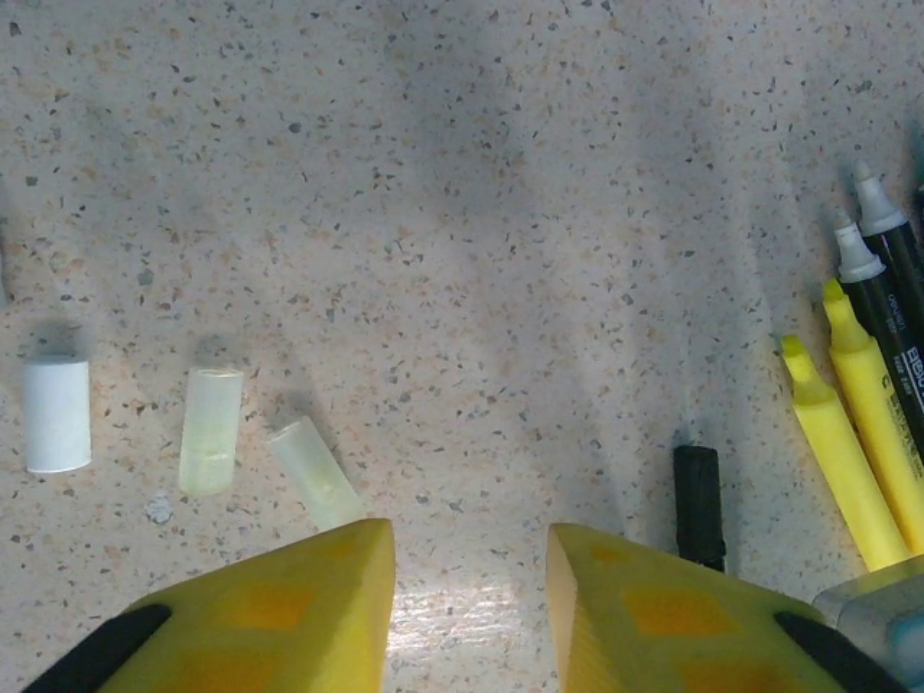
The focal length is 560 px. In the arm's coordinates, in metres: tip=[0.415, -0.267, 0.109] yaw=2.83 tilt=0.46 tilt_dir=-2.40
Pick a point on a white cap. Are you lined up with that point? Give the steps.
White cap: pixel (55, 381)
Going straight down, the gripper lands at: (403, 428)
Gap right in the picture ≈ -0.096 m
Gap up in the picture ≈ 0.020 m
Picture right, in the arm's axes = (cos(yaw), sin(yaw)) = (cos(2.83), sin(2.83)) = (-0.952, 0.307)
Picture up, in the arm's axes = (-sin(yaw), cos(yaw)) = (-0.307, -0.952)
Move = gap right × picture right + gap up × picture up = -0.096 × (-0.952, 0.307) + 0.020 × (-0.307, -0.952) = (0.085, -0.049) m
Goal = tip + move = (0.415, -0.267) + (0.085, -0.049) = (0.500, -0.316) m
Distance to move = √(0.085² + (-0.049)²) = 0.098 m
Lined up (within 0.02 m)? 0.098 ≥ 0.02, so no
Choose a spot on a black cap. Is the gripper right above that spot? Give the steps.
Black cap: pixel (700, 545)
Going straight down, the gripper lands at: (403, 428)
Gap right in the picture ≈ 0.105 m
Gap up in the picture ≈ -0.045 m
Picture right, in the arm's axes = (cos(yaw), sin(yaw)) = (cos(2.83), sin(2.83)) = (-0.952, 0.307)
Picture up, in the arm's axes = (-sin(yaw), cos(yaw)) = (-0.307, -0.952)
Move = gap right × picture right + gap up × picture up = 0.105 × (-0.952, 0.307) + (-0.045) × (-0.307, -0.952) = (-0.086, 0.075) m
Goal = tip + move = (0.415, -0.267) + (-0.086, 0.075) = (0.329, -0.192) m
Distance to move = √((-0.086)² + 0.075²) = 0.114 m
Lined up (within 0.02 m)? 0.114 ≥ 0.02, so no
